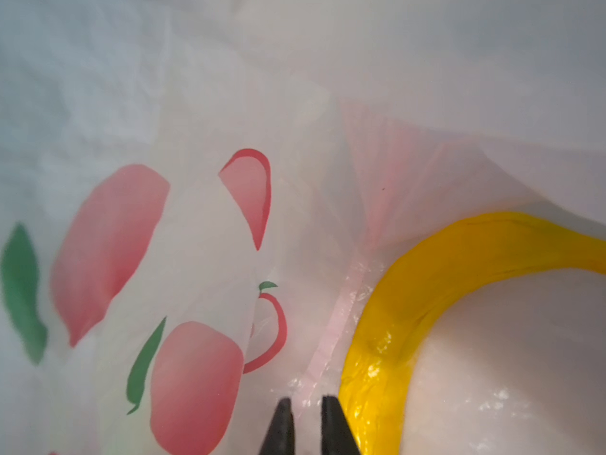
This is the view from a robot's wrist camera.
Q1. What's the z-distance of the point at (324, 426) from the camera?
A1. 8.1 cm

Q2. distance from camera to the point at (431, 427)?
A2. 15.6 cm

Q3. How far away from the viewer does the point at (360, 437) sit?
A3. 16.7 cm

Q4. What's the length of the vector from the point at (364, 300) to the point at (269, 433)?
A4. 10.5 cm

Q5. How far into the scene is the point at (364, 300), counting from the camera?
A5. 17.3 cm

Q6. Could you estimate how far the point at (269, 433) is from the camera?
A6. 7.7 cm

